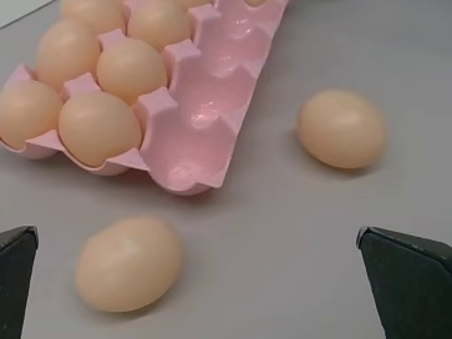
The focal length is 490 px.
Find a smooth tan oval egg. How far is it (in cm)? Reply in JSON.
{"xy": [131, 263], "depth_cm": 19.6}
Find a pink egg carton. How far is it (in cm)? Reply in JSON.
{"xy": [192, 117], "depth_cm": 26.8}
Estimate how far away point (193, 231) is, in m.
0.24
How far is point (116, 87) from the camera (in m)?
0.26
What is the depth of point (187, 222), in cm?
23.9
